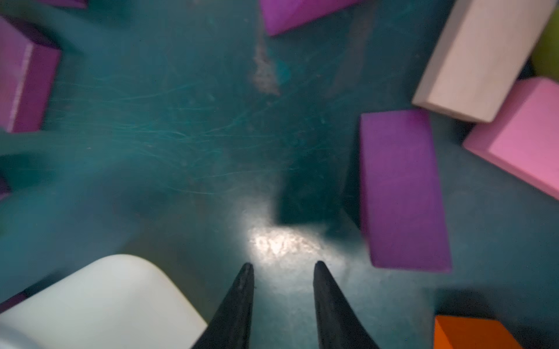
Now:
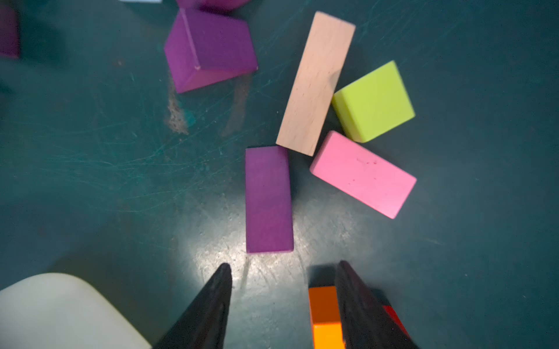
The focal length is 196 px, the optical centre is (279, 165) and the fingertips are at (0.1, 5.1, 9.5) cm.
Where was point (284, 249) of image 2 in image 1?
[435, 266]
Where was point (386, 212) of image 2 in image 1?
out of view
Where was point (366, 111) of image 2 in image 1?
out of view
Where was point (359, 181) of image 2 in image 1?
out of view
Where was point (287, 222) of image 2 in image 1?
[438, 225]
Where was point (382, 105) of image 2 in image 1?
out of view
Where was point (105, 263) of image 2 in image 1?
[177, 251]
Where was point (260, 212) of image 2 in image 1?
[390, 208]
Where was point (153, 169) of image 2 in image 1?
[233, 142]
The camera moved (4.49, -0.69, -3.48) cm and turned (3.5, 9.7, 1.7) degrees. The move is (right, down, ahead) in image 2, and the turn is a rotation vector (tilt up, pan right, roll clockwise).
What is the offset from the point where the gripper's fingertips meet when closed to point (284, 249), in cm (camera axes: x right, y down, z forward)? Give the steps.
In image 1: (435, 266)
Lens distortion: small
With the camera's turn undone = (435, 266) rotated by (-3.5, -9.7, -1.7) degrees = (393, 265)
Disparity in x = 393 - 284 = 109 px
Pixels from centre = 393 - 279 = 114 px
Depth = (focal length × move right - pixels from centre × move ahead) / disparity = (196 × 4.49 - 114 × (-3.48)) / 109 = (880.04 - (-396.72)) / 109 = 1276.76 / 109 = 11.7 cm
Right of the camera ≈ 0.3 cm
Down from the camera ≈ 4.6 cm
Offset = (right, down, depth) - fingertips = (0.3, 4.6, 11.7) - (0.1, 5.1, 9.5) = (0.2, -0.5, 2.2) cm
Between the fingers? no
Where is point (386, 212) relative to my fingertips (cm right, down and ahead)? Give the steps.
In image 1: out of view, so can't triangulate
Estimated depth ≈ 12.4 cm
Right of the camera ≈ 6.8 cm
Down from the camera ≈ 2.8 cm
Offset = (right, down, depth) - fingertips = (6.8, 2.8, 12.4) - (0.1, 5.1, 9.5) = (6.7, -2.3, 2.9) cm
Between the fingers? no
